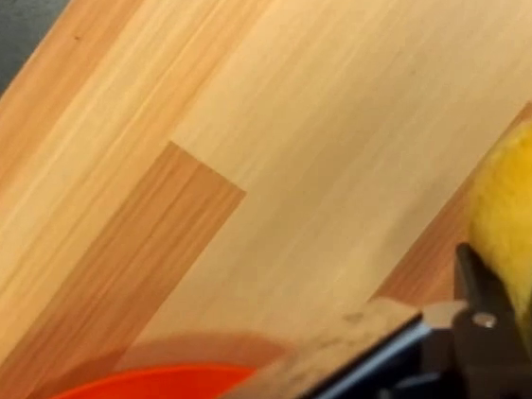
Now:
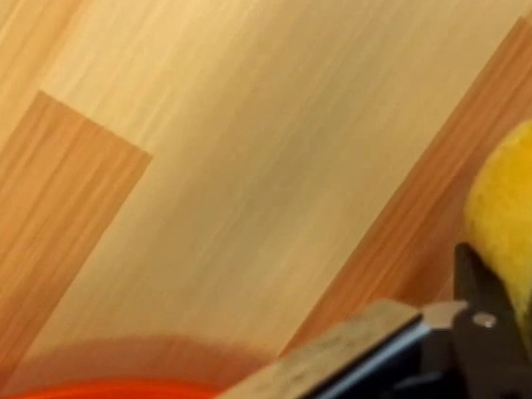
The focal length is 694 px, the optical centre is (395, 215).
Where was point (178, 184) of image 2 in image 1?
[263, 215]
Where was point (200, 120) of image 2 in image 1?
[284, 167]
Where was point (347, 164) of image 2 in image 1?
[391, 205]
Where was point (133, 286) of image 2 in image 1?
[222, 291]
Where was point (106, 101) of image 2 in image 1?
[217, 151]
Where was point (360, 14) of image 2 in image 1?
[409, 94]
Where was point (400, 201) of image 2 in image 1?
[429, 236]
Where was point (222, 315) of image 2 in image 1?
[286, 318]
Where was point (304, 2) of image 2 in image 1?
[369, 84]
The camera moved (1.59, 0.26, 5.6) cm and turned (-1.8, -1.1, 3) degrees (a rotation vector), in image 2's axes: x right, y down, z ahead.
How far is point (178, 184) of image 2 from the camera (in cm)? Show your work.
In image 1: (263, 215)
Lens distortion: small
Corrected for the turn = (263, 215) rotated by (1.8, 1.1, -3) degrees = (276, 200)
Parallax in x = 276 − 178 = 98 px
Pixels from centre = 276 − 395 = -119 px
Depth = (focal length × move right − pixels from centre × move ahead) ÷ parallax = (694 × 1.59 − (-119) × 5.6) ÷ 98 = (1103.46 − (-666.4)) ÷ 98 = 1769.86 ÷ 98 = 18.1 cm
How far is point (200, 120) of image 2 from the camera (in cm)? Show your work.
In image 1: (284, 167)
Lens distortion: small
Corrected for the turn = (284, 167) rotated by (1.8, 1.1, -3) degrees = (294, 151)
Parallax in x = 294 − 200 = 94 px
Pixels from centre = 294 − 395 = -101 px
Depth = (focal length × move right − pixels from centre × move ahead) ÷ parallax = (694 × 1.59 − (-101) × 5.6) ÷ 94 = (1103.46 − (-565.6)) ÷ 94 = 1669.06 ÷ 94 = 17.8 cm
